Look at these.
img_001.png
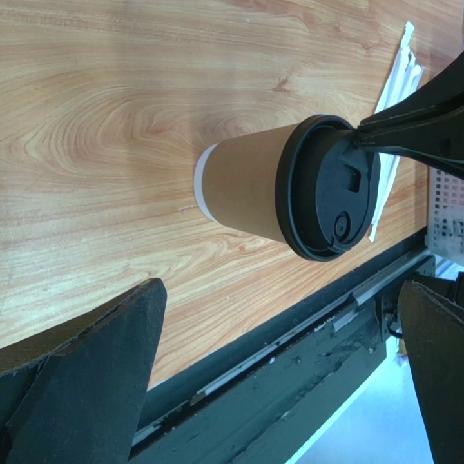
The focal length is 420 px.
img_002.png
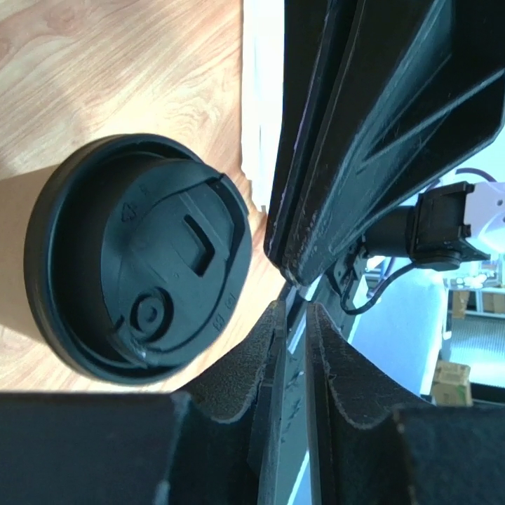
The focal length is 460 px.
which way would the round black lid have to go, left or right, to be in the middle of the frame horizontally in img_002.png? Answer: Right
